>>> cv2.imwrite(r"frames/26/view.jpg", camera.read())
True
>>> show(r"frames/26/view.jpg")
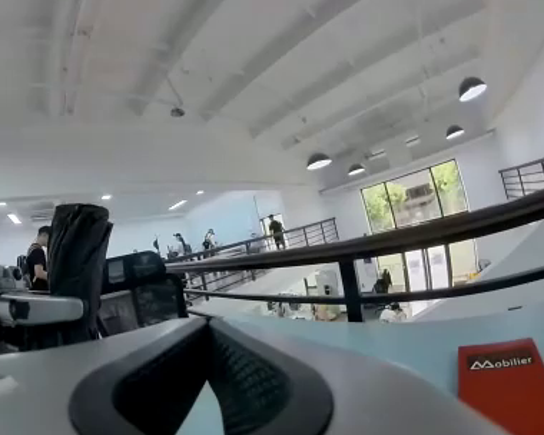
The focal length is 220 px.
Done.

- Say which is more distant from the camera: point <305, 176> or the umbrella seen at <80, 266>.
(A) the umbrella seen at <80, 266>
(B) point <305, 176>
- B
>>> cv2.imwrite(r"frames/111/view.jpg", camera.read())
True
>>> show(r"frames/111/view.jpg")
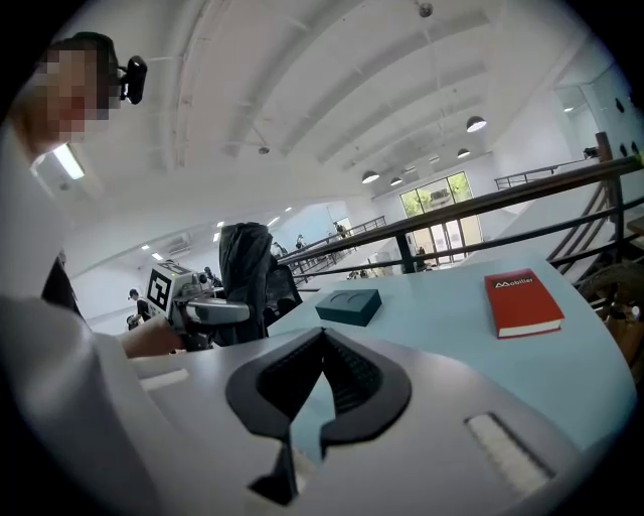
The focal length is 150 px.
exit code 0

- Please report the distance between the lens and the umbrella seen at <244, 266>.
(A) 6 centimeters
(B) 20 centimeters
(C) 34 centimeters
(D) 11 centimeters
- B
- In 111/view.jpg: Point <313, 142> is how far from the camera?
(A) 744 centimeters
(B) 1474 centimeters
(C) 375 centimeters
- C
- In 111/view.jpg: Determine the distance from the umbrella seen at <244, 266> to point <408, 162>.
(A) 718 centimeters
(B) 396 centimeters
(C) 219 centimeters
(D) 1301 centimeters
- A
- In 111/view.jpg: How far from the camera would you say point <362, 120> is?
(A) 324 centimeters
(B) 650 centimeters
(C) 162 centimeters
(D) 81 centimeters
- A
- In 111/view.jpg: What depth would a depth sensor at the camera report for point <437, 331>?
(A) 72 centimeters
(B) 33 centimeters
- B
